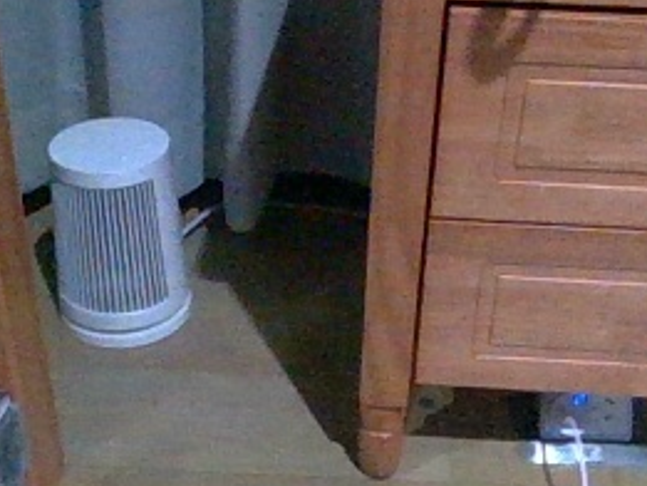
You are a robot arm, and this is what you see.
<question>50 in: is point 578,88 farther than that from the camera? Reply YES or NO.</question>
<answer>NO.</answer>
<question>Which of these is closer to the viewer: point 241,402 or point 611,234?</question>
<answer>Point 611,234.</answer>
<question>distance camera point 209,422
Give it in inches.</question>
<answer>Approximately 33.8 in.</answer>
